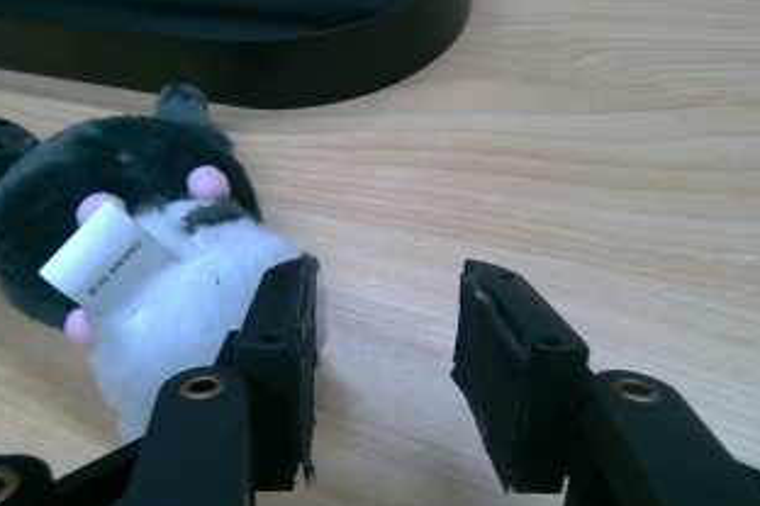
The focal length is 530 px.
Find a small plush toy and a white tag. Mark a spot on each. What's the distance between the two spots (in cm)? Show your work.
Small plush toy: at (149, 169), depth ≈ 11.6 cm
White tag: at (110, 256), depth ≈ 8.8 cm
Gap in the image plane ≈ 2.1 cm
Depth gap = 11.6 - 8.8 = 2.8 cm
Total distance = √(gap in the image plane² + depth gap²) = √(2.1² + 2.8²) = 3.5 cm
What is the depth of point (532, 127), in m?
0.19
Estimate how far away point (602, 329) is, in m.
0.14
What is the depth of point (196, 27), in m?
0.25
